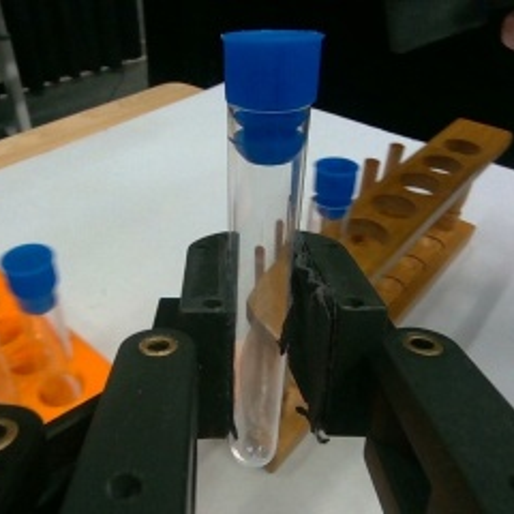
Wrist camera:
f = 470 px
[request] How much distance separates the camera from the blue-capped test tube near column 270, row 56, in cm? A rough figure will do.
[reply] 6 cm.
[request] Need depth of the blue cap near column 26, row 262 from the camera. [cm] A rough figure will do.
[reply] 14 cm.
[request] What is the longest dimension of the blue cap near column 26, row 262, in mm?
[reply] 23 mm.
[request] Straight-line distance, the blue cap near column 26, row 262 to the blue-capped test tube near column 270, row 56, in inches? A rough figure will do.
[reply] 4 in.
